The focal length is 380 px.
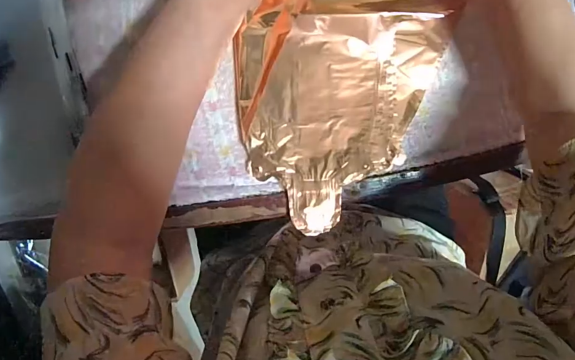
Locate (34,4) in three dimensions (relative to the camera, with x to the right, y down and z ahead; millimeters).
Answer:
(-218, -134, 242)

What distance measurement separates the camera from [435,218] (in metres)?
0.50

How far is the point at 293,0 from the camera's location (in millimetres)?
267

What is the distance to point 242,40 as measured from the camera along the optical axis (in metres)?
0.28

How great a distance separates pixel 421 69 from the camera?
0.990ft

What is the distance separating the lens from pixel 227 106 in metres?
0.30

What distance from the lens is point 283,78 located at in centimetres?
29.2

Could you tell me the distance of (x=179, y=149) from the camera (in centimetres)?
25.9

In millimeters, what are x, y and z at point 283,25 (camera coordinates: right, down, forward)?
(-4, -118, 274)

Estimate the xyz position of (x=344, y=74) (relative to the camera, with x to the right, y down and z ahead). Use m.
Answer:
(0.046, -0.085, 0.297)

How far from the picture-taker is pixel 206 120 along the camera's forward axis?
29.6 centimetres

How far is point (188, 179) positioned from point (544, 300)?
28.8 cm

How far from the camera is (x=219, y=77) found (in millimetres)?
288
